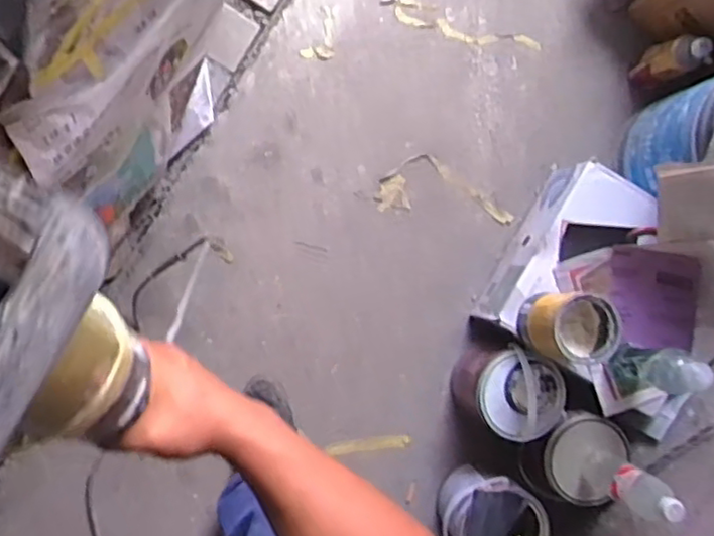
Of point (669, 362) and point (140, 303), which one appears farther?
point (140, 303)

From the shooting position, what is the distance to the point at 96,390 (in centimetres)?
38.3

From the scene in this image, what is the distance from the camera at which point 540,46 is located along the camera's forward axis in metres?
1.36

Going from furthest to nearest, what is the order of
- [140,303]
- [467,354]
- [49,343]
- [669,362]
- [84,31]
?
1. [467,354]
2. [140,303]
3. [669,362]
4. [84,31]
5. [49,343]

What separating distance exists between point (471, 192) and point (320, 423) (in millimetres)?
547

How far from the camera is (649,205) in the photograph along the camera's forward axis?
4.019ft

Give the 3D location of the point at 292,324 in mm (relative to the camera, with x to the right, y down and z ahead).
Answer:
(-122, 108, 1267)

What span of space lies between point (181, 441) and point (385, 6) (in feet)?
3.47

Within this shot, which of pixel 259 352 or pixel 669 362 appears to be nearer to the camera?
pixel 669 362

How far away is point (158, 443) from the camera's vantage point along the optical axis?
0.46m

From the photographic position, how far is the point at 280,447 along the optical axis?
49.7 cm

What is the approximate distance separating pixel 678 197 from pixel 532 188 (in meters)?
0.34

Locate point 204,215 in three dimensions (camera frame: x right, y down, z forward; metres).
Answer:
(-0.282, -0.098, 1.232)

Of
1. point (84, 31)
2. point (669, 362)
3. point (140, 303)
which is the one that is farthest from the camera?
point (140, 303)

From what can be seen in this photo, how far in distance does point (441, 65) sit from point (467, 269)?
40.8 cm

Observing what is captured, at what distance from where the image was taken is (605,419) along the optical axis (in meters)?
1.22

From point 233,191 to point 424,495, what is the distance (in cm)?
69.7

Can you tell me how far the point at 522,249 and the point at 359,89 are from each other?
0.44 m

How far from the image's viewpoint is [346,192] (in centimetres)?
130.0

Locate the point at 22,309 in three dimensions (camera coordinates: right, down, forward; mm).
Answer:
(-111, 14, 221)

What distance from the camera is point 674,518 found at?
96.6 centimetres

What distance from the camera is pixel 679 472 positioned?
1.12 metres

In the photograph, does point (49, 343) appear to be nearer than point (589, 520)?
Yes
